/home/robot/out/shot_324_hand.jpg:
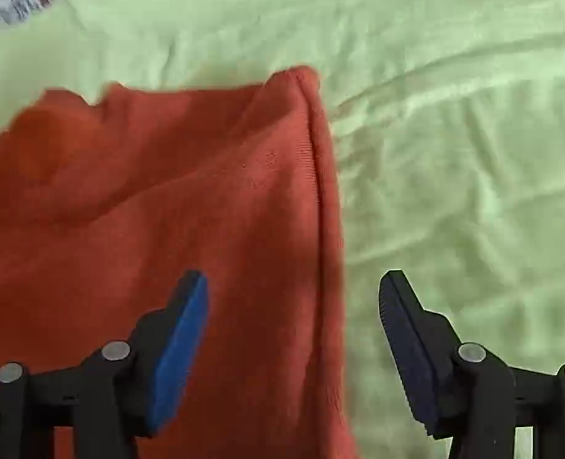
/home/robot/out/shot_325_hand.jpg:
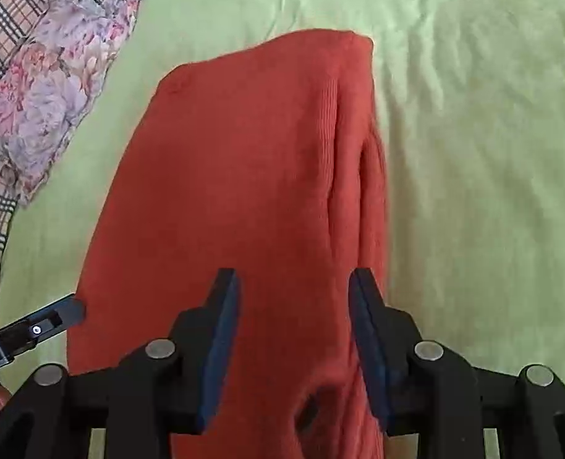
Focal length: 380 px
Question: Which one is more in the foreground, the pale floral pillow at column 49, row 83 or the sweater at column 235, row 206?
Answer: the sweater

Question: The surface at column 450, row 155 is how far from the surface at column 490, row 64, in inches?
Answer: ~2.5 in

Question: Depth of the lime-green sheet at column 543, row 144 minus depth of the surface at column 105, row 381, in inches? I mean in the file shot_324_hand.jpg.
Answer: ~3.1 in

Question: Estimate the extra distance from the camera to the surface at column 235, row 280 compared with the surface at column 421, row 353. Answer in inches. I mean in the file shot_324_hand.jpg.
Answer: ~2.7 in

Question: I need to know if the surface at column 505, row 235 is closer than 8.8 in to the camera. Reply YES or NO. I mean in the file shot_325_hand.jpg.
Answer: YES

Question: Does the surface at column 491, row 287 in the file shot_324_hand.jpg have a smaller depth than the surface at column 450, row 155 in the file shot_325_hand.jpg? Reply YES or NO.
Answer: YES

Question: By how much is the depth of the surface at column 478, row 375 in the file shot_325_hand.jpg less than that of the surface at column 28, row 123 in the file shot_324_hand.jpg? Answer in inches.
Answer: 5.8 in

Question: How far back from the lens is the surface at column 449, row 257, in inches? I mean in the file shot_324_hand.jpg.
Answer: ~5.7 in

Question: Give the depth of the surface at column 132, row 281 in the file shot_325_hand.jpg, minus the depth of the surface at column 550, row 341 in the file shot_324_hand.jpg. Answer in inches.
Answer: 4.6 in

